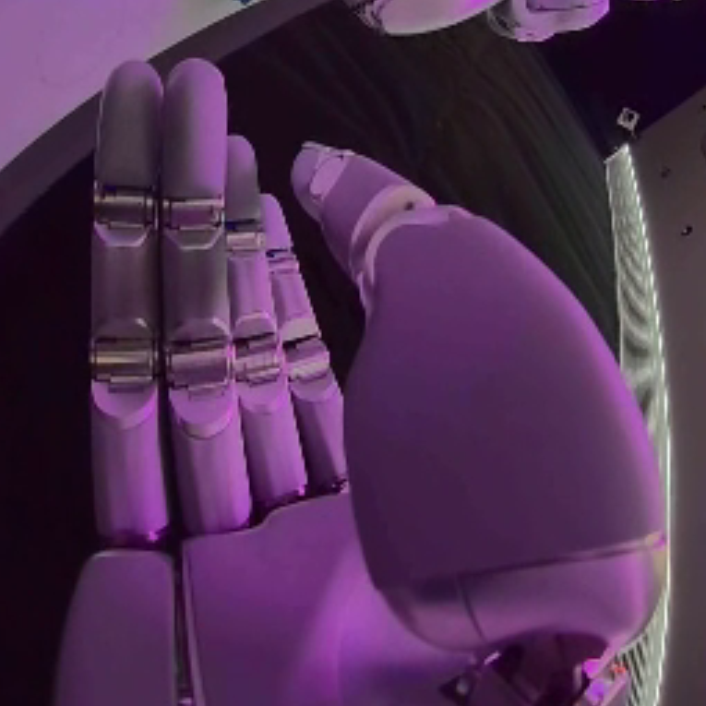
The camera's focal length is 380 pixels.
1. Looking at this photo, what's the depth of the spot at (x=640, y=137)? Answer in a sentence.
In camera coordinates, the spot at (x=640, y=137) has a depth of 234.8 centimetres.
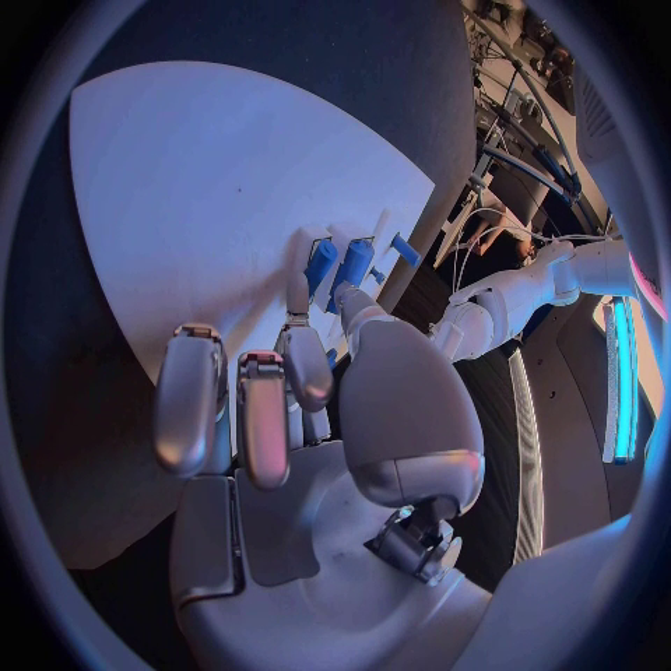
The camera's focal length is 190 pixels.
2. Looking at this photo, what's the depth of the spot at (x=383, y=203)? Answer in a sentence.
In camera coordinates, the spot at (x=383, y=203) has a depth of 17.1 centimetres.
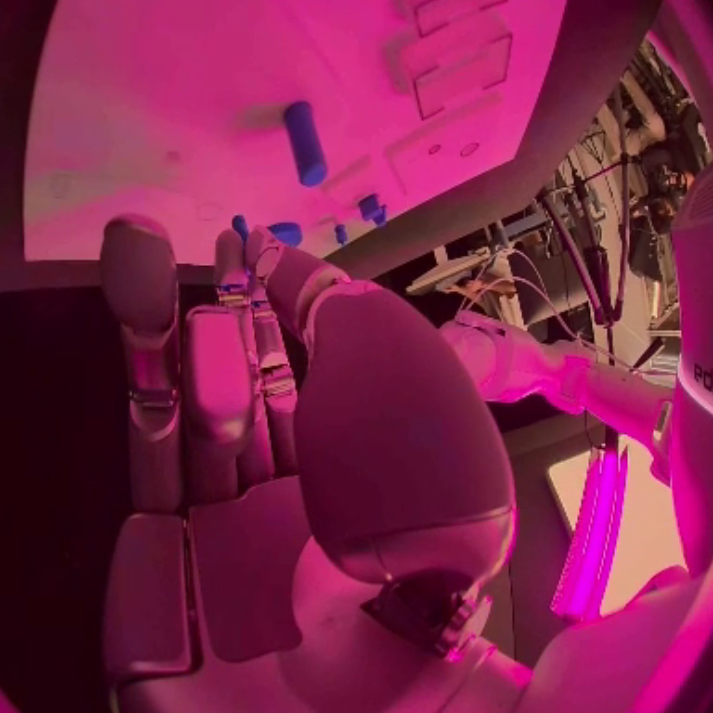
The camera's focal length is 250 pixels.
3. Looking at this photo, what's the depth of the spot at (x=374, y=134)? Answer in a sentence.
In camera coordinates, the spot at (x=374, y=134) has a depth of 16.5 centimetres.
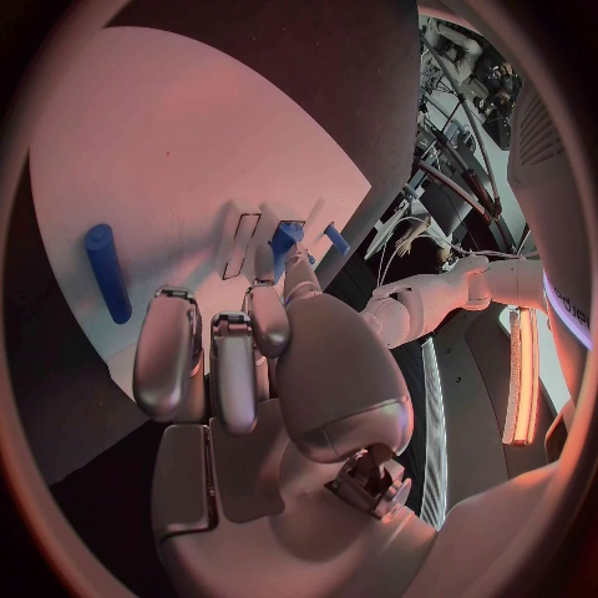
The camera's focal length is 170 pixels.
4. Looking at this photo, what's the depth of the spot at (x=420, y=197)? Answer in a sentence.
In camera coordinates, the spot at (x=420, y=197) has a depth of 110.3 centimetres.
